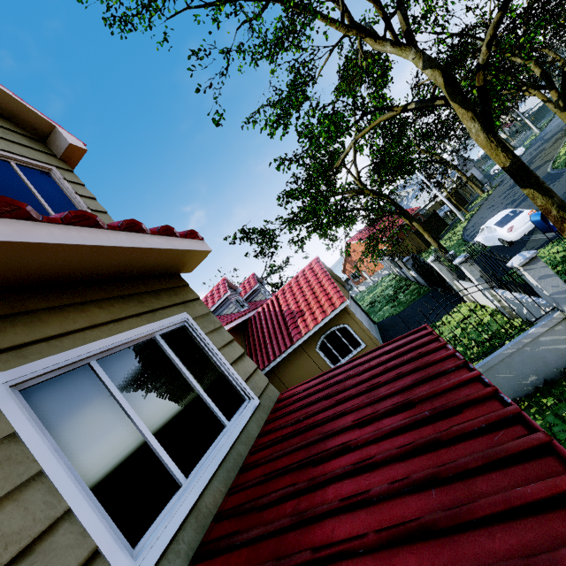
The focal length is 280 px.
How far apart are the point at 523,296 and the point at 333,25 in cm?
1065

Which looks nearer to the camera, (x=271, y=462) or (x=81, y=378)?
(x=81, y=378)

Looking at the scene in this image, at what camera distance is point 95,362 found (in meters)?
2.19

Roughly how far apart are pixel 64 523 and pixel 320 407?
1.97 meters

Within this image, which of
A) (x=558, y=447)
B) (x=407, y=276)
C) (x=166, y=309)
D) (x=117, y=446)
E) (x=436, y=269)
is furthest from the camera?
(x=407, y=276)

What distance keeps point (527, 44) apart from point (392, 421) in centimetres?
1479

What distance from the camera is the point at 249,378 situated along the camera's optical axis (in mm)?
3566

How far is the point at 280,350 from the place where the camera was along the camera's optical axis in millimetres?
14070

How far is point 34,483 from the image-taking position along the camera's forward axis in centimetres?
145

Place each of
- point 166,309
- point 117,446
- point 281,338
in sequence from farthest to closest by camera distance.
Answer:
point 281,338 > point 166,309 > point 117,446

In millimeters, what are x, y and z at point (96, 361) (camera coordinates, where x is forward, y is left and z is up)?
(2225, 1463, -615)

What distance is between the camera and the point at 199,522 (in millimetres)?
1916

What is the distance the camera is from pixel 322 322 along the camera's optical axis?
13.2 meters

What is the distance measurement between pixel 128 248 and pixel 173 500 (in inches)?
81.5

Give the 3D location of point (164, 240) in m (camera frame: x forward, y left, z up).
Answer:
(3.27, 1.37, 0.49)

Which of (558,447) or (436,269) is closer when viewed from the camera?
(558,447)

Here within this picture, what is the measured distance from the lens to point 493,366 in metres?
6.16

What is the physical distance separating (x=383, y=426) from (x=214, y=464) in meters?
1.39

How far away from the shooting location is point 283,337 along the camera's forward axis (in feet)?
47.6

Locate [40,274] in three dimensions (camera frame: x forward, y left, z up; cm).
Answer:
(213, 183, 6)

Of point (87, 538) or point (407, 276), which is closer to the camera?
point (87, 538)

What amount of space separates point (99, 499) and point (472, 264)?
33.7 ft

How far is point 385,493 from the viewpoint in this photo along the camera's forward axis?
1.42m
